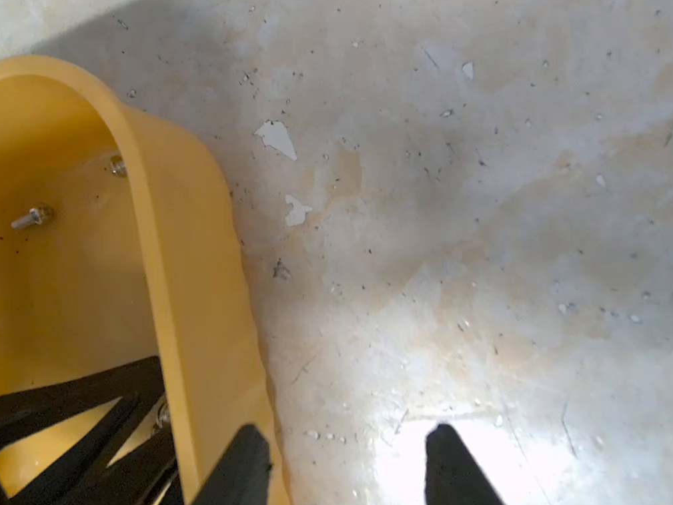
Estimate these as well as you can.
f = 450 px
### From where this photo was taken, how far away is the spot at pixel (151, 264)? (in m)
Approximately 0.112 metres.

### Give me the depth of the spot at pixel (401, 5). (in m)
Approximately 0.158 metres.

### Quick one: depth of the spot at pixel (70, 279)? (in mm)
207 millimetres, roughly.

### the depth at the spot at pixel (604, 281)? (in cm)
Roughly 15.0 centimetres from the viewpoint.

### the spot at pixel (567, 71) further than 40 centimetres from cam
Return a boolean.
False

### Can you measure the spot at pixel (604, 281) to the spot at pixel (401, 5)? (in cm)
About 11.2 centimetres.

